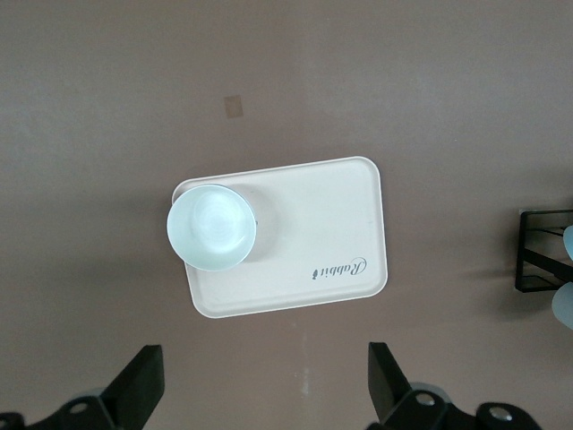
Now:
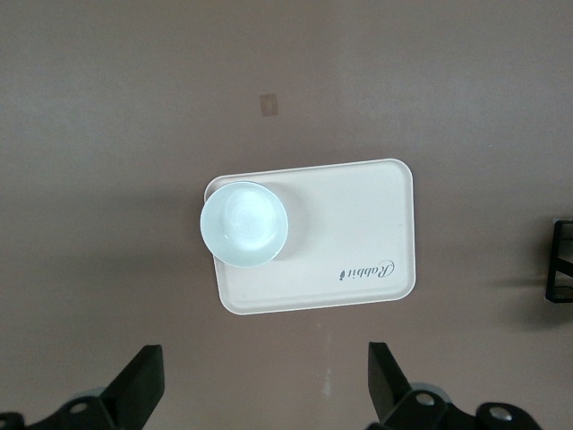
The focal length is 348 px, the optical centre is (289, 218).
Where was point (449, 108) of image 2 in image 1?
[413, 105]
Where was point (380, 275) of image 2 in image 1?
[352, 273]
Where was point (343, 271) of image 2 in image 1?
[315, 270]
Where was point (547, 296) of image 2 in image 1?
[516, 286]
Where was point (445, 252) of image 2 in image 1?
[416, 247]
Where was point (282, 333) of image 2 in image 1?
[258, 335]
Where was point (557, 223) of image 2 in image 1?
[522, 214]
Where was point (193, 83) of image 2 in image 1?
[156, 87]
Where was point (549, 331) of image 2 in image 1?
[520, 320]
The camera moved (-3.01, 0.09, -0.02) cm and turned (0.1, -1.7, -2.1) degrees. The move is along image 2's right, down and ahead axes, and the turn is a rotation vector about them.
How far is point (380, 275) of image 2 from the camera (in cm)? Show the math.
In image 1: (352, 273)
Lens distortion: small
Without the rotation = (352, 273) rotated by (-0.1, 1.7, 2.1) degrees = (361, 276)
Shift in x = 361 - 380 = -19 px
Pixels from centre = 361 - 289 = 72 px
Depth = (focal length * move right - pixels from centre * move ahead) / shift = (348 * (-3.01) - 72 * (-0.02)) / (-19) = (-1047.48 - (-1.44)) / (-19) = -1046.04 / (-19) = 55.1 cm
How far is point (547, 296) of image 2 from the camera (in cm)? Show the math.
In image 1: (516, 286)
Lens distortion: small
Without the rotation = (516, 286) rotated by (-0.1, 1.7, 2.1) degrees = (528, 297)
Shift in x = 528 - 547 = -19 px
Pixels from centre = 528 - 289 = 239 px
Depth = (focal length * move right - pixels from centre * move ahead) / shift = (348 * (-3.01) - 239 * (-0.02)) / (-19) = (-1047.48 - (-4.78)) / (-19) = -1042.7 / (-19) = 54.9 cm
